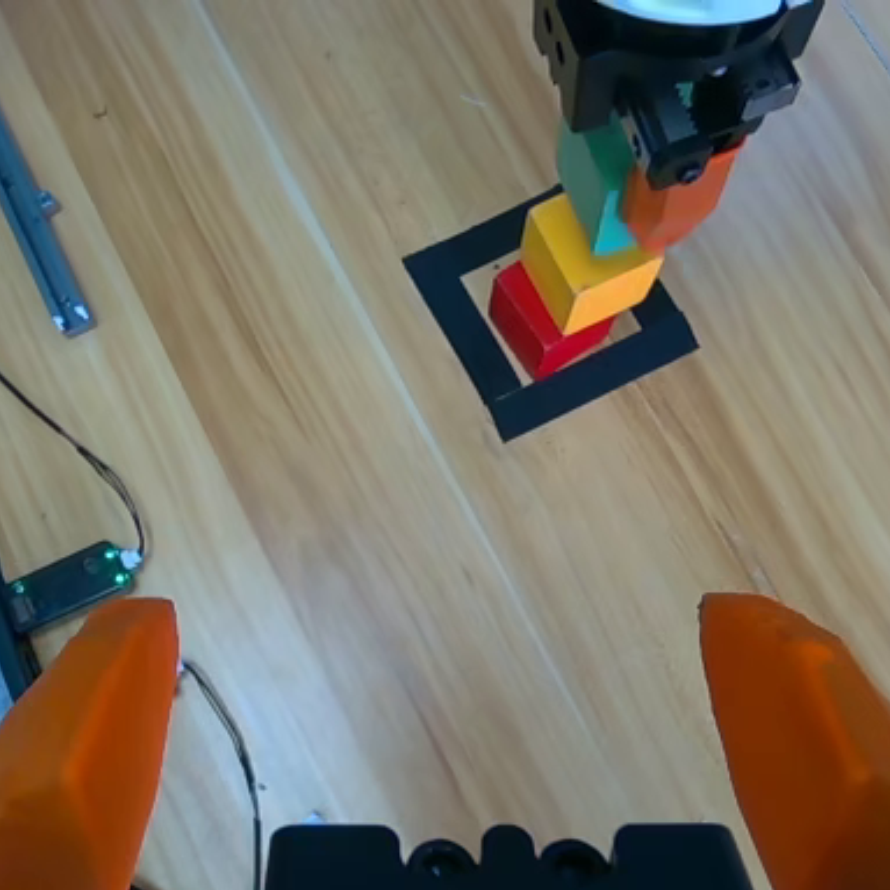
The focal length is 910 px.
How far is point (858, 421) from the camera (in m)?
0.414
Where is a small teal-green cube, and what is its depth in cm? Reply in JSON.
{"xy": [598, 161], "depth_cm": 27.8}
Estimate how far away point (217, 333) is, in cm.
42.6
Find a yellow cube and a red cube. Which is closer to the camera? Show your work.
Yellow cube: at (586, 289), depth ≈ 34.2 cm
Red cube: at (521, 314), depth ≈ 38.5 cm
Compare the depths: 34.2 < 38.5
Answer: yellow cube
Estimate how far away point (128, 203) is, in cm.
43.7
